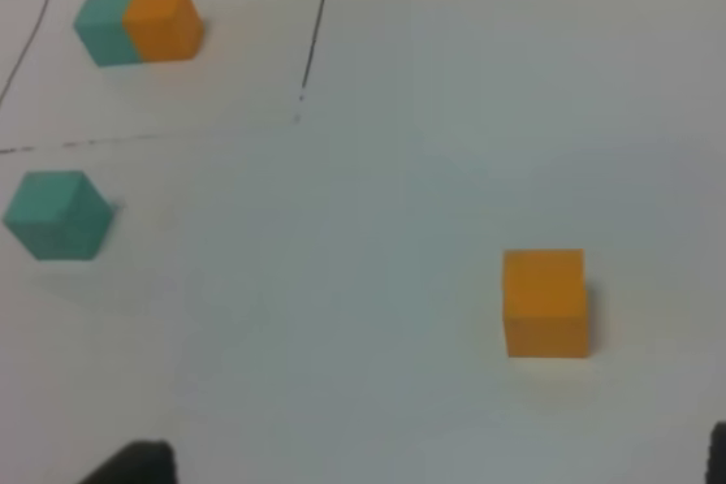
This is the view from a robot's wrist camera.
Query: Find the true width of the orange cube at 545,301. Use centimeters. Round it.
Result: The orange cube at 545,301: about 4 cm.
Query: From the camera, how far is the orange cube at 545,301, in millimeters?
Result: About 377 mm from the camera.
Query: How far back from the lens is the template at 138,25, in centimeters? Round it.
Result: Approximately 59 cm.
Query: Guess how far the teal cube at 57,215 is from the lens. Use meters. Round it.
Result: It's 0.47 m away.
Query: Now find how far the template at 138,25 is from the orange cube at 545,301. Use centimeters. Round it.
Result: Around 39 cm, point to point.
